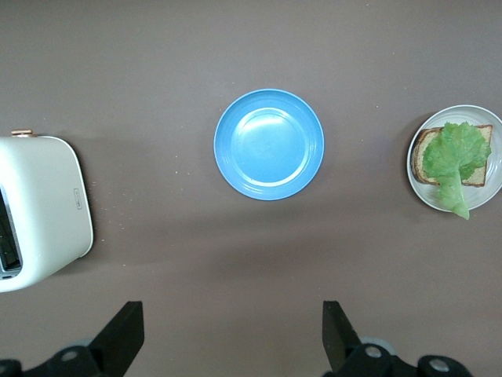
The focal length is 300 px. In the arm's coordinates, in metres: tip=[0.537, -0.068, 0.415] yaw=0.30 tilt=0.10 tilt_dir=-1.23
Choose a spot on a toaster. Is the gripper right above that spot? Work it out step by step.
Toaster: pixel (45, 225)
Spot straight below the gripper: (247, 185)
Gap right in the picture ≈ -0.298 m
Gap up in the picture ≈ -0.035 m
Picture right, in the arm's axes = (cos(yaw), sin(yaw)) = (cos(0.30), sin(0.30)) = (0.955, 0.296)
Picture up, in the arm's axes = (-sin(yaw), cos(yaw)) = (-0.296, 0.955)
Move = gap right × picture right + gap up × picture up = -0.298 × (0.955, 0.296) + (-0.035) × (-0.296, 0.955) = (-0.274, -0.122) m
Target = tip + move = (0.537, -0.068) + (-0.274, -0.122) = (0.263, -0.190) m
Distance to move = √((-0.274)² + (-0.122)²) = 0.300 m
Lined up (within 0.02 m)? 0.300 ≥ 0.02, so no
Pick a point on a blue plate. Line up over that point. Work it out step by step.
Blue plate: pixel (269, 137)
Spot straight below the gripper: (247, 185)
Gap right in the picture ≈ 0.042 m
Gap up in the picture ≈ 0.086 m
Picture right, in the arm's axes = (cos(yaw), sin(yaw)) = (cos(0.30), sin(0.30)) = (0.955, 0.296)
Picture up, in the arm's axes = (-sin(yaw), cos(yaw)) = (-0.296, 0.955)
Move = gap right × picture right + gap up × picture up = 0.042 × (0.955, 0.296) + 0.086 × (-0.296, 0.955) = (0.015, 0.095) m
Target = tip + move = (0.537, -0.068) + (0.015, 0.095) = (0.552, 0.027) m
Distance to move = √(0.015² + 0.095²) = 0.096 m
Already lined up (within 0.02 m)? 0.096 ≥ 0.02, so no
